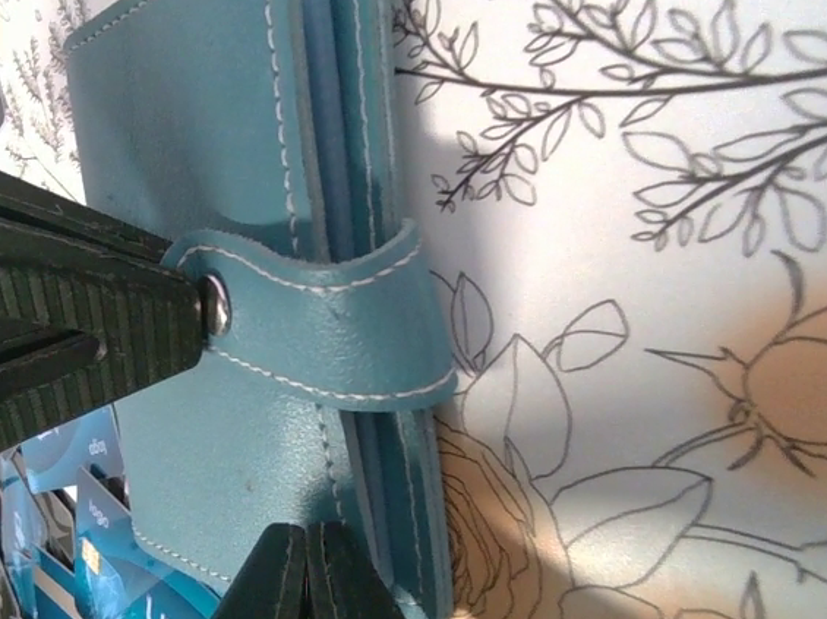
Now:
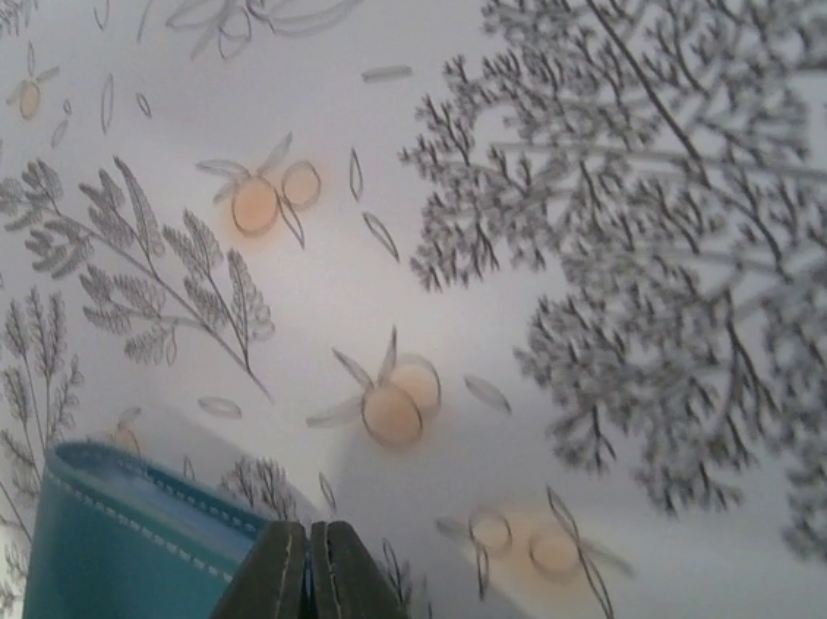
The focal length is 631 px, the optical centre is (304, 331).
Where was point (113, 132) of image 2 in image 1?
out of view
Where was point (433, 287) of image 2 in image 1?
out of view
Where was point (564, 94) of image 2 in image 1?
out of view
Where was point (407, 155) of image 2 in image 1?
out of view
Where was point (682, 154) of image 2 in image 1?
out of view
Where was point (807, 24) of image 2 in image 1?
out of view
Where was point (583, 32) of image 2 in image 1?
out of view
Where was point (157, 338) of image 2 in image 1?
out of view
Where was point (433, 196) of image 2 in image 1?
out of view
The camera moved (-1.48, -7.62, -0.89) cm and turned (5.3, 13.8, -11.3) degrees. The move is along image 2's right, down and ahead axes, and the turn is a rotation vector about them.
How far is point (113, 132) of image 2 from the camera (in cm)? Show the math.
In image 1: out of view, so can't triangulate
Depth ≈ 14.5 cm
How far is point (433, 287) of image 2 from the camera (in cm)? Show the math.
In image 1: out of view, so can't triangulate
Depth ≈ 9.7 cm
